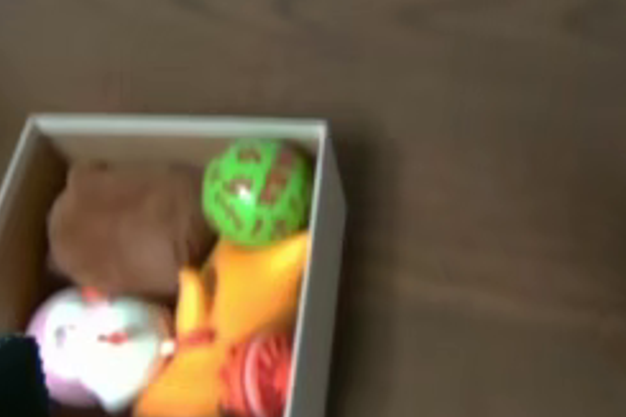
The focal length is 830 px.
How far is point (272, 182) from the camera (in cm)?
47.0
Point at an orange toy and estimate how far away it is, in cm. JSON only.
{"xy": [256, 275], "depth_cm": 47.8}
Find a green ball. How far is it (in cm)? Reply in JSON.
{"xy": [261, 172], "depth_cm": 47.1}
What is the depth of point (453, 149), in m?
0.601
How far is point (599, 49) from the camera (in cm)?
65.2
